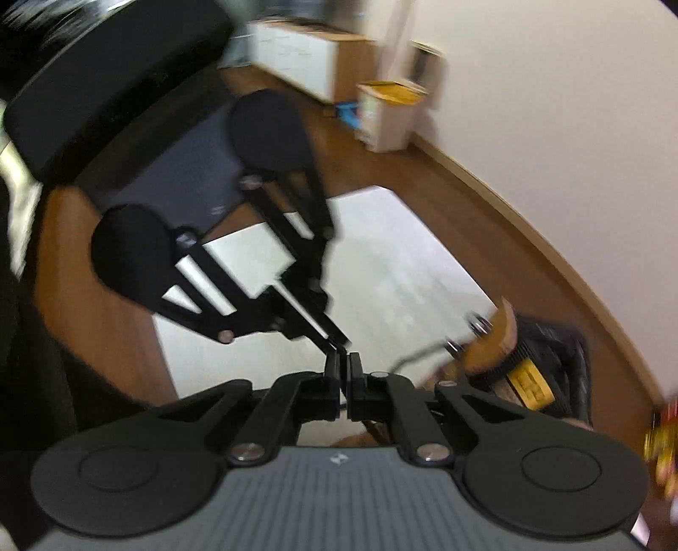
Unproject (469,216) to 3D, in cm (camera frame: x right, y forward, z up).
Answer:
(68.6, 157.7, 41.2)

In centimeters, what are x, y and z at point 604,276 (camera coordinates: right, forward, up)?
(132.5, 118.5, 8.3)

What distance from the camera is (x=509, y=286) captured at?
4.373 feet

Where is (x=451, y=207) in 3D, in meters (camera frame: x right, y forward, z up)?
(0.587, 1.595, 0.458)

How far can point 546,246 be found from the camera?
57.63 inches

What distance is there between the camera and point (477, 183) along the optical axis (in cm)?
169.6

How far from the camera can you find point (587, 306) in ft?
4.37

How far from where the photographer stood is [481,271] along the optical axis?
1.36m

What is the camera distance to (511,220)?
1.59 metres

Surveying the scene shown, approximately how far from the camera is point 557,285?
138.3 cm

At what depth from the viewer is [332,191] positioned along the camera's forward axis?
1621mm

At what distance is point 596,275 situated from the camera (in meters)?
1.23
